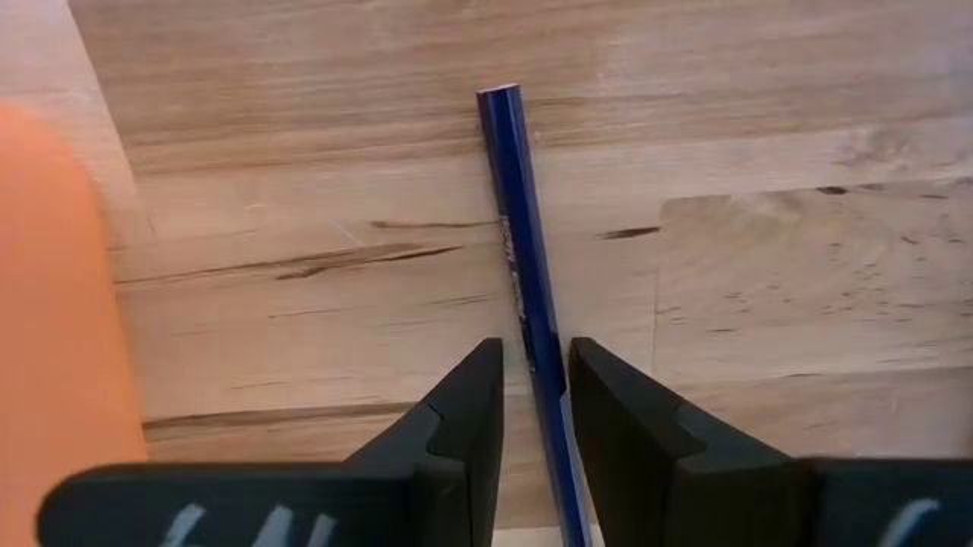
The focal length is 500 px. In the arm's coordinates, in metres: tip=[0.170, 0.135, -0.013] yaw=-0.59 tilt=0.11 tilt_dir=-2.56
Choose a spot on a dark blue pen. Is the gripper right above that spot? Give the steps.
Dark blue pen: pixel (517, 245)
Where the gripper would land: (544, 359)
Offset right in the picture ≈ -0.007 m
Offset up in the picture ≈ 0.027 m
Picture right, in the arm's axes = (cos(yaw), sin(yaw)) = (cos(-0.59), sin(-0.59)) = (0.831, -0.556)
Picture up, in the arm's axes = (-sin(yaw), cos(yaw)) = (0.556, 0.831)
Move = offset right × picture right + offset up × picture up = -0.007 × (0.831, -0.556) + 0.027 × (0.556, 0.831) = (0.009, 0.026) m
New position = tip + move = (0.170, 0.135) + (0.009, 0.026) = (0.179, 0.161) m
Length of the move = √(0.009² + 0.026²) = 0.028 m
Lined up (within 0.02 m)? 0.028 ≥ 0.02, so no
